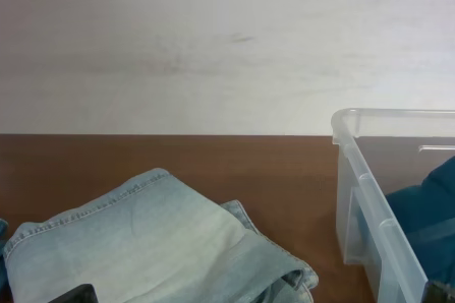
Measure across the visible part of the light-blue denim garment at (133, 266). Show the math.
Physical span ≈ 25.7 cm
Opposite edges: (6, 266), (308, 266)
Span in the image = 308 - 6 = 302 px
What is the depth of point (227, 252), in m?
0.29
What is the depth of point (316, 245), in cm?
36.1
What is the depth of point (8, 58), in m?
0.55
